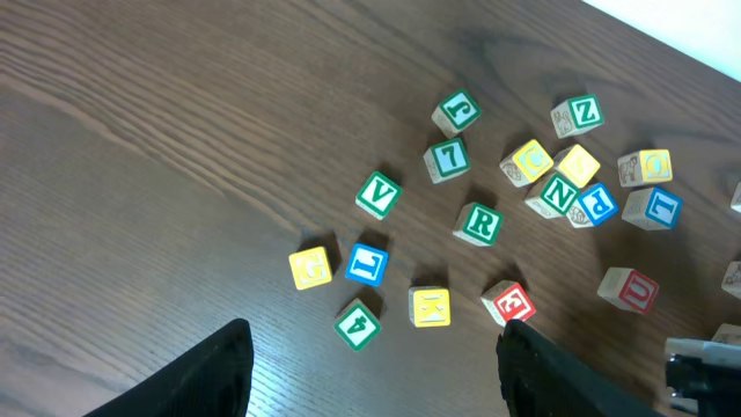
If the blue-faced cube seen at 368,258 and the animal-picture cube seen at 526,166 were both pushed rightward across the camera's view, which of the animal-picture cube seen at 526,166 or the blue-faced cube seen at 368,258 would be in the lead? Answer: The animal-picture cube.
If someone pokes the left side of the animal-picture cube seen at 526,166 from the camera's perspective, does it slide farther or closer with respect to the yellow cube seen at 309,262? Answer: Farther.
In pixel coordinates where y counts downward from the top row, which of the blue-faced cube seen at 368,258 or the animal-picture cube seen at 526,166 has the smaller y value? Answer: The animal-picture cube.
